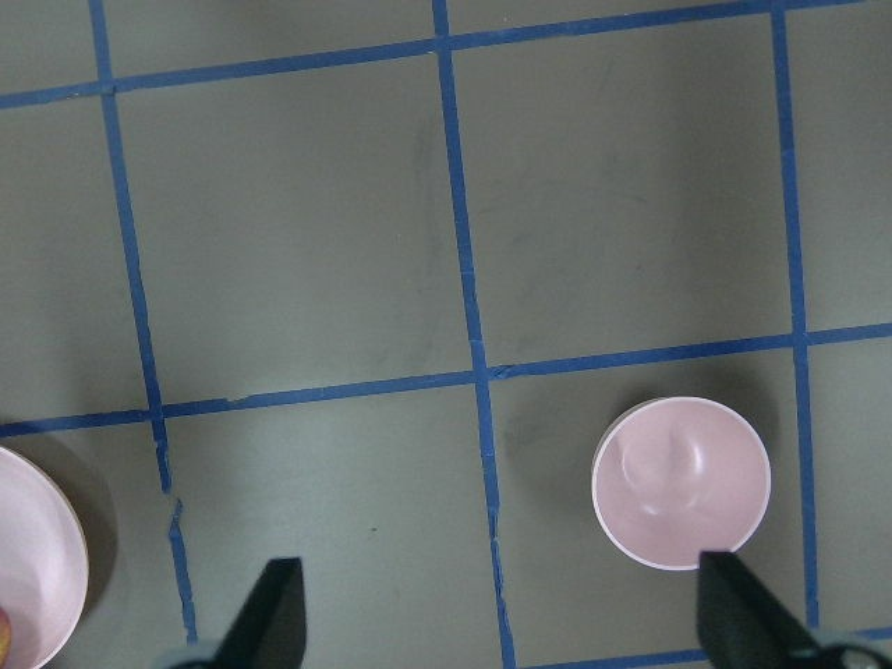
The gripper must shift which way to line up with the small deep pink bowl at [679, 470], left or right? For the small deep pink bowl at [679, 470], it's right.
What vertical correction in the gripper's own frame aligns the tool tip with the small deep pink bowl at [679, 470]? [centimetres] In the tool frame, the vertical correction needed to align with the small deep pink bowl at [679, 470] is 7.4 centimetres down.
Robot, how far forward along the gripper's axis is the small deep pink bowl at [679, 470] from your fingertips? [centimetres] That'd be 31.4 centimetres.
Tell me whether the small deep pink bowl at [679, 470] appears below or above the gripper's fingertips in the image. The small deep pink bowl at [679, 470] appears above the gripper's fingertips in the image.
